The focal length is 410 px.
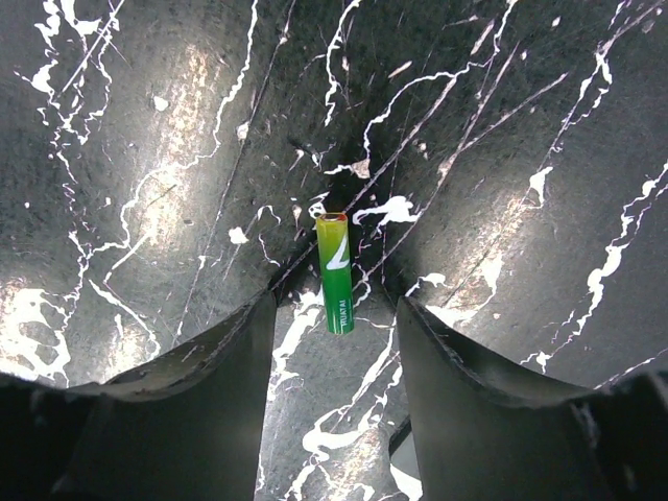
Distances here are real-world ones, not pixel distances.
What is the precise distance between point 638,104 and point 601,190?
0.027 meters

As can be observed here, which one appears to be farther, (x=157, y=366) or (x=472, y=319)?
(x=472, y=319)

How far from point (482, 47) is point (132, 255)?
0.444ft

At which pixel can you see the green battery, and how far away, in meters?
[333, 261], 0.135 meters

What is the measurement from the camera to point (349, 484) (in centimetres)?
19.2

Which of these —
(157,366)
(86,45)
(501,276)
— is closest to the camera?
(157,366)

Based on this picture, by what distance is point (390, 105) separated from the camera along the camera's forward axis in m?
0.124

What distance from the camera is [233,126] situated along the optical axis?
129 mm

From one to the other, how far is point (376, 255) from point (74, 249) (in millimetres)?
110

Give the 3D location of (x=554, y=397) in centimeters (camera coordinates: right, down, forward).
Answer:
(3.3, 2.2, 6.2)

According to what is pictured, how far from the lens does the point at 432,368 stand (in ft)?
0.295

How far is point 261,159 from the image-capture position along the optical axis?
0.133 meters

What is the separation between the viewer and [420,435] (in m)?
0.103

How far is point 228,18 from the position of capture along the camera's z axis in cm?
11.7

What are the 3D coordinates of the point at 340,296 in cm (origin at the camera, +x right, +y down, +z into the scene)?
(0.1, 1.4, 14.0)

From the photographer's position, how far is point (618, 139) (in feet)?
0.411

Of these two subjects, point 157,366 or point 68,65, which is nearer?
point 157,366
